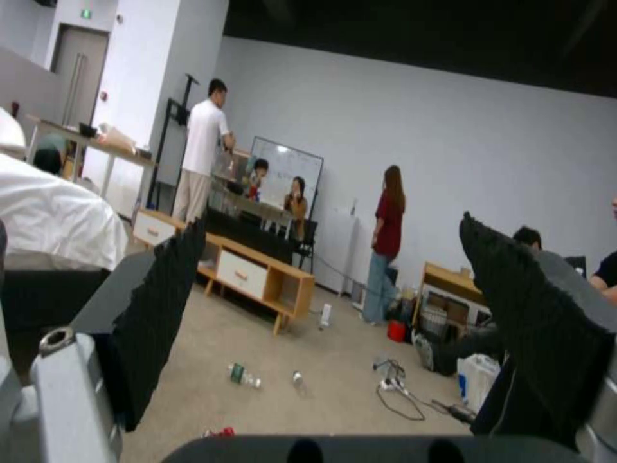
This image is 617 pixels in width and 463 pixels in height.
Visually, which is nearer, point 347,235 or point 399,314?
point 399,314

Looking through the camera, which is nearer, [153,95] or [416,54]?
[153,95]

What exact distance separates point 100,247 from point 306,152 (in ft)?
15.925

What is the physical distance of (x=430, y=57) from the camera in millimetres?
5204

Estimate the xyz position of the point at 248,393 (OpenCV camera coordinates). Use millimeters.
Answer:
(-291, 587, 1512)

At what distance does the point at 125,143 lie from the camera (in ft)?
10.728

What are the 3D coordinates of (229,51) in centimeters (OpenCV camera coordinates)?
(-167.4, -285.4, 659.3)

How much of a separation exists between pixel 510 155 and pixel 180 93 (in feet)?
16.677

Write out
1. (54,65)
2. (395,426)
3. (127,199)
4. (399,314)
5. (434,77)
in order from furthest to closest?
1. (54,65)
2. (434,77)
3. (127,199)
4. (399,314)
5. (395,426)

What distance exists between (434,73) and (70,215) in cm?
543.3

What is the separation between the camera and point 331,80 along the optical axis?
5776 mm

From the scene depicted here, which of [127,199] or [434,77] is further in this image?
[434,77]

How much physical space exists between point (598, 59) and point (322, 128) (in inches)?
161.25

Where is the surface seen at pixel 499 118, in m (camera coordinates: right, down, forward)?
(2.966, -1.319, 4.828)

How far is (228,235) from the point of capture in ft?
9.705

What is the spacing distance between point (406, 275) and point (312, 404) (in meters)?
3.774

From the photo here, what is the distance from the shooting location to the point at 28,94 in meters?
6.557

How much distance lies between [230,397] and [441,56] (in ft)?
17.295

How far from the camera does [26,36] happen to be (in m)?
7.321

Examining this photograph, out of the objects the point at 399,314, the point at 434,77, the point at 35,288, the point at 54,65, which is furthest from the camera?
the point at 54,65

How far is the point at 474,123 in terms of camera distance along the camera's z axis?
16.190 feet

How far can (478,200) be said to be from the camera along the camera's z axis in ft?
15.774

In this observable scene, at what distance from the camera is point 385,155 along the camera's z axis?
17.450 feet
